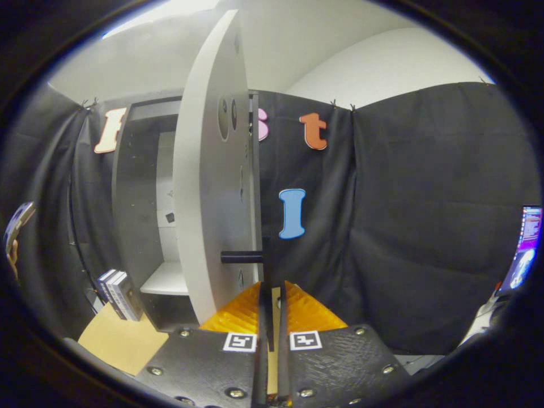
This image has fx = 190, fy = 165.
[request] what depth is the grey cabinet seen at 137,226 at
Give it in millimetres. No need to be exact.
[reply] 455 mm
[request] Please tell me the depth of the white shelf seen at 165,281 as seen from the camera. Give it in millimetres. No need to be exact.
[reply] 451 mm
[request] what depth is the spot at 316,134 at
Give it in millimetres. No need to be exact.
[reply] 1109 mm
[request] How far is the spot at 348,333 from me, looking through this camera? Give it in millimetres. No need to be exact.
[reply] 61 mm
